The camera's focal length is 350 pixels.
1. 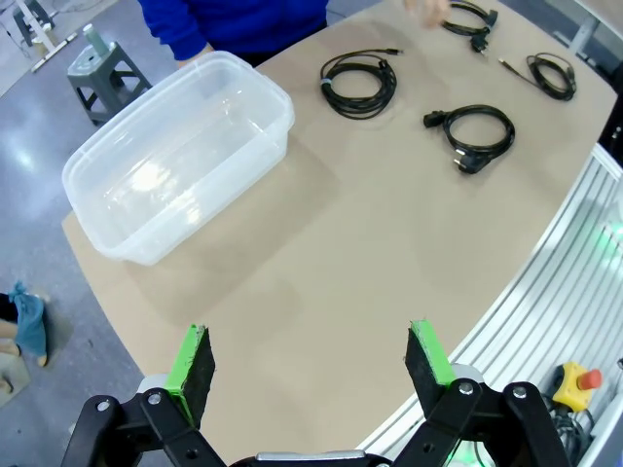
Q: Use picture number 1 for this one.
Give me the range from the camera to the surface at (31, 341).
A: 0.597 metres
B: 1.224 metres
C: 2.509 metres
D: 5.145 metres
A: B: 1.224 metres
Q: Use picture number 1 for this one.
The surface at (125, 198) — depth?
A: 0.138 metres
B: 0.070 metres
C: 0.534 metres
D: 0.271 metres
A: C: 0.534 metres
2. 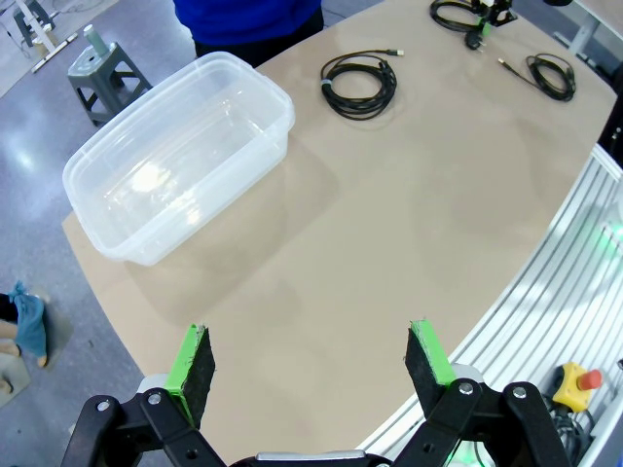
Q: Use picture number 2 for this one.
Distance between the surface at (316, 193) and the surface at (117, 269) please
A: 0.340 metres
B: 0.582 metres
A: A: 0.340 metres
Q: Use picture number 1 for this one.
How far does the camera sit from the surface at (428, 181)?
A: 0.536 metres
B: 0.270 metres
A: A: 0.536 metres
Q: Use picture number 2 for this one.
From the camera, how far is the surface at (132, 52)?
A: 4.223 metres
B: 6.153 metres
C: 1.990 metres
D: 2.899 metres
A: C: 1.990 metres
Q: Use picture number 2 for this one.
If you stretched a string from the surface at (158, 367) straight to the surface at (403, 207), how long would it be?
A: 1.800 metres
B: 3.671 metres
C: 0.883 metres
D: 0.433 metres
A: D: 0.433 metres
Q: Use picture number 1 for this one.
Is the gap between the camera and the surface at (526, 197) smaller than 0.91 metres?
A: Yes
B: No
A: A: Yes
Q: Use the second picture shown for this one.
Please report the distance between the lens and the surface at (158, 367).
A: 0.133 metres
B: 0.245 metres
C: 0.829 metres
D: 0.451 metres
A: D: 0.451 metres
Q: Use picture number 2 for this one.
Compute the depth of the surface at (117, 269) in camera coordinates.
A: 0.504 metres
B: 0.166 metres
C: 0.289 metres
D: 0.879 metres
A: A: 0.504 metres
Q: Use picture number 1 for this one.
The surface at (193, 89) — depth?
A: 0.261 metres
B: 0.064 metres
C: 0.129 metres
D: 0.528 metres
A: D: 0.528 metres
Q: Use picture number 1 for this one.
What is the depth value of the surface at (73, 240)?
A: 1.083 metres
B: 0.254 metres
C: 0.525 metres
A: C: 0.525 metres
